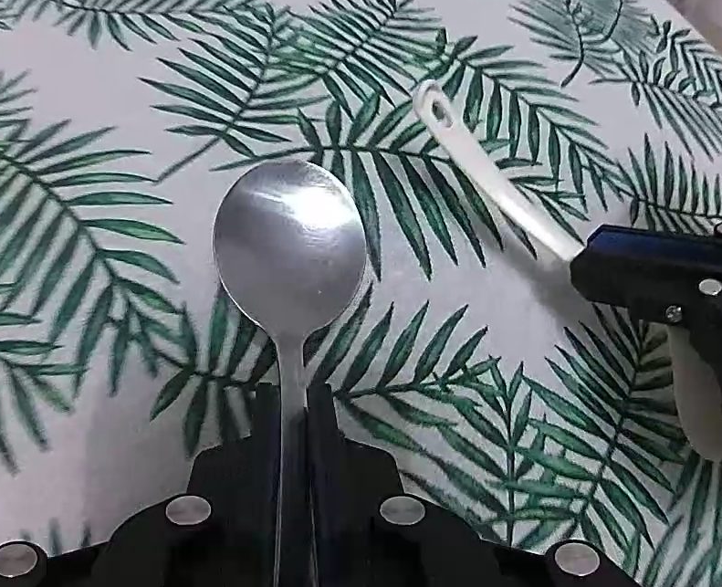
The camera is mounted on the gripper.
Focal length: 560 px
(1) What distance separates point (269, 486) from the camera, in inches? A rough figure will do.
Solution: 3 in
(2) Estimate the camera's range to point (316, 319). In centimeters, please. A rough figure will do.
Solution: 15 cm
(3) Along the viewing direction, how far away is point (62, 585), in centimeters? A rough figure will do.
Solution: 7 cm
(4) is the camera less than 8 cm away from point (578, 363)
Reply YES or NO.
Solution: NO
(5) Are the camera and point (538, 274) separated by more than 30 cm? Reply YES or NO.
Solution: NO
